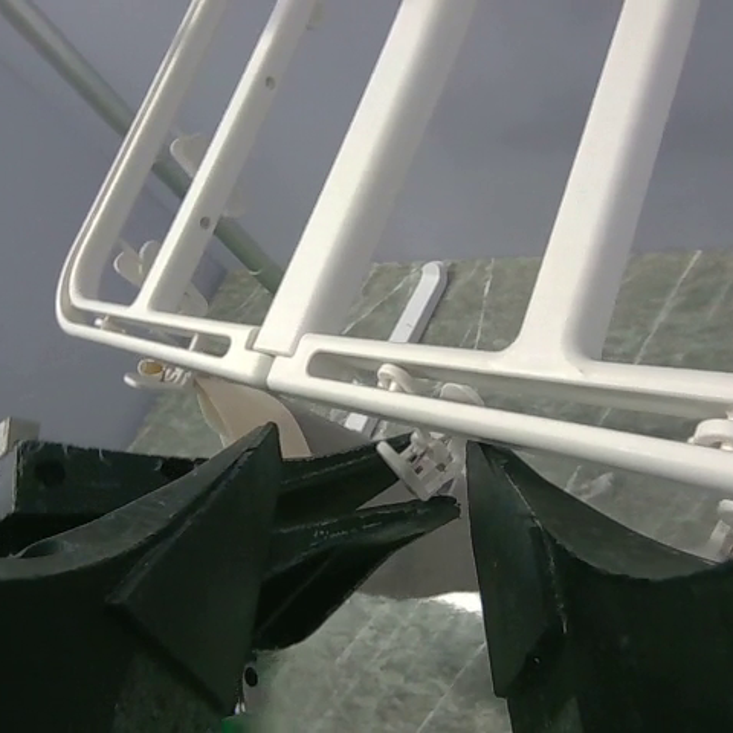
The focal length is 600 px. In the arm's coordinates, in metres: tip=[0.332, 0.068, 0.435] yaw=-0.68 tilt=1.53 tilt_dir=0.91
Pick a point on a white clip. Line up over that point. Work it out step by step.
White clip: at (429, 464)
Where the gripper would land: (668, 689)
Gap right in the image: about -0.004 m
Gap up in the image: about 0.012 m
Image right, in the arm's axes = (cos(yaw), sin(yaw)) = (cos(-0.68), sin(-0.68)) = (0.778, -0.629)
Image up, in the arm's axes = (-sin(yaw), cos(yaw)) = (0.629, 0.778)
Move = gap right * image right + gap up * image up = -0.004 * (0.778, -0.629) + 0.012 * (0.629, 0.778) = (0.004, 0.012) m
New position = tip + move = (0.332, 0.068) + (0.004, 0.012) = (0.336, 0.080) m
Distance to move = sqrt(0.004^2 + 0.012^2) = 0.013 m
Lined up before the move (within 0.02 m)? 0.013 < 0.02, so yes
